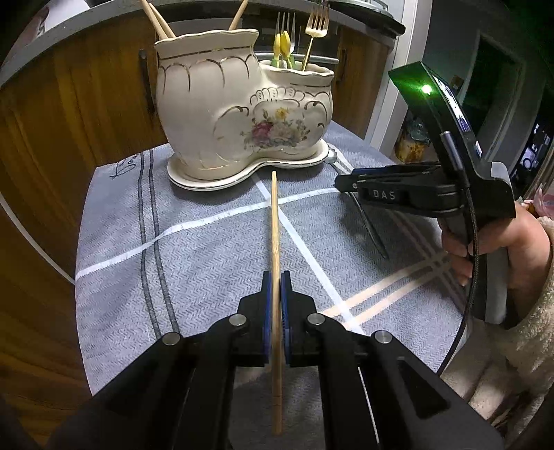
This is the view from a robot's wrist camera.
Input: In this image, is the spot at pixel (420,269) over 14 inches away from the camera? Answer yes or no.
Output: No.
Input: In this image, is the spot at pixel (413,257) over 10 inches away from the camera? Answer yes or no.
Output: No.
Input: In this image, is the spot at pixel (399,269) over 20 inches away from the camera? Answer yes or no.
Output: No.
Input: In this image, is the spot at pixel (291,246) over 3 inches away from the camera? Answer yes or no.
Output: Yes.
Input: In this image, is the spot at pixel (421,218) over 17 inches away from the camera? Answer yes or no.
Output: No.
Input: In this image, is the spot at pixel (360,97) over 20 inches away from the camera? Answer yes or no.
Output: Yes.
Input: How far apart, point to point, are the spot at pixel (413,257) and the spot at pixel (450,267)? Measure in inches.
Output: 2.2 inches.
